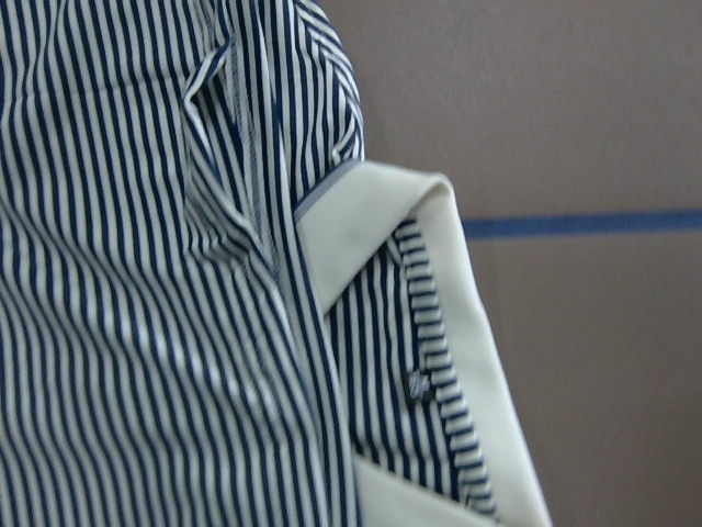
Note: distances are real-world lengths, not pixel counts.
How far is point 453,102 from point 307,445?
0.17 metres

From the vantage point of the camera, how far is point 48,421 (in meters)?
0.21

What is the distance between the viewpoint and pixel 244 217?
0.22 meters

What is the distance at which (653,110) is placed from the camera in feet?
0.81

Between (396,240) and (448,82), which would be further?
(448,82)

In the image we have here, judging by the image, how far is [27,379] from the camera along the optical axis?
211mm

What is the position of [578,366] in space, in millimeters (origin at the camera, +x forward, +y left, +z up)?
(228, -102, -47)

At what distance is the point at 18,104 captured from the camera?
0.24 m

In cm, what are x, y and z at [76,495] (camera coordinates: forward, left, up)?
(20.4, 11.2, -9.4)

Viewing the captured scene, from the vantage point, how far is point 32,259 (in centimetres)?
22.3

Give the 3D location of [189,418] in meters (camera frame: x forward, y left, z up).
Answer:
(0.207, 0.067, -0.064)

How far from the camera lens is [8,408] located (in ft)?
0.68

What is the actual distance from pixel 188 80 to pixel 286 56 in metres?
0.05

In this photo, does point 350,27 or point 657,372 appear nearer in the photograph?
point 657,372

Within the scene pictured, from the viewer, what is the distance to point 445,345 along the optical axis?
0.714 feet

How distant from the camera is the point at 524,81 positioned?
9.78 inches

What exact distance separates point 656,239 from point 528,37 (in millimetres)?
116

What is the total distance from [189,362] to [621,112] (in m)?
0.23

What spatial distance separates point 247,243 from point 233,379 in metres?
0.06

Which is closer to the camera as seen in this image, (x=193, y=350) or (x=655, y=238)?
(x=193, y=350)

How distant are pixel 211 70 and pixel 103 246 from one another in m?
0.10
